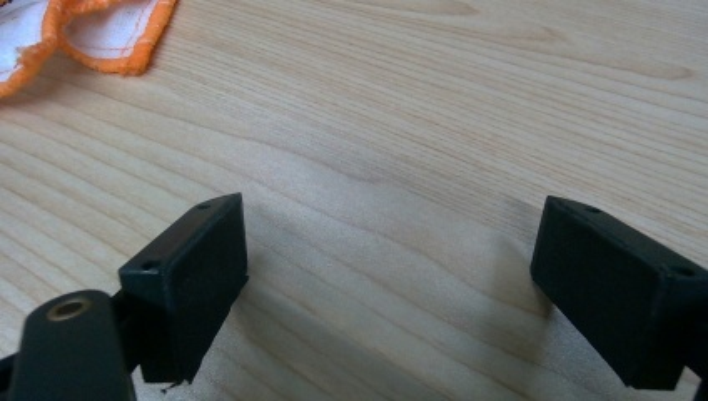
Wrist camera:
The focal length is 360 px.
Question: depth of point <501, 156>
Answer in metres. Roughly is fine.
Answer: about 0.12 metres

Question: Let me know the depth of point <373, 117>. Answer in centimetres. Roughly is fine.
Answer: about 13 centimetres

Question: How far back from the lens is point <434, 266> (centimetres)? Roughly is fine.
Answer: about 10 centimetres

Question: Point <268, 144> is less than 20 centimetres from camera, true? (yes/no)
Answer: yes

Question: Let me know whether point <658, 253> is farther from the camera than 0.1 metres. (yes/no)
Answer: no

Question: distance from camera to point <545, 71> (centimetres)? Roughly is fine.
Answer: about 14 centimetres

